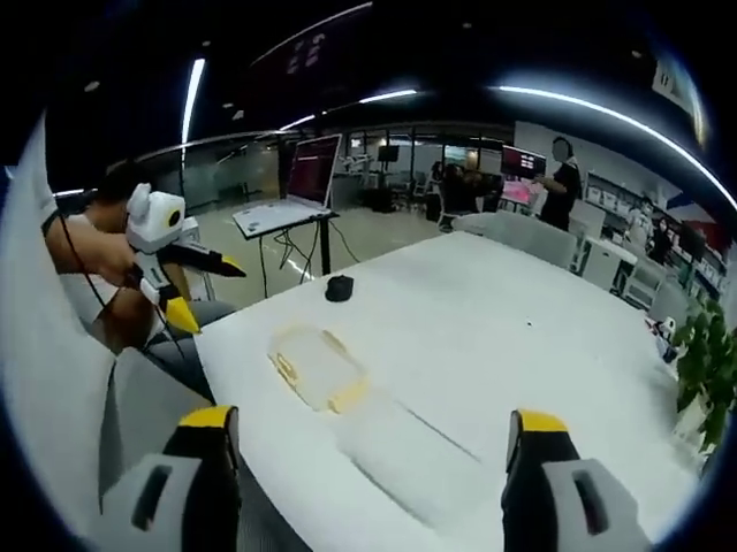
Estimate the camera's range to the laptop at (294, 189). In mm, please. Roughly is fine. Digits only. 832
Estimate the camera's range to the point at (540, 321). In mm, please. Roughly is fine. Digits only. 500
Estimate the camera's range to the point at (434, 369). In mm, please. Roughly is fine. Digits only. 381
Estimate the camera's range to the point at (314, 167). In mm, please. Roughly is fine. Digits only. 707
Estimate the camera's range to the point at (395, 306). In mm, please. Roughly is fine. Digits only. 542
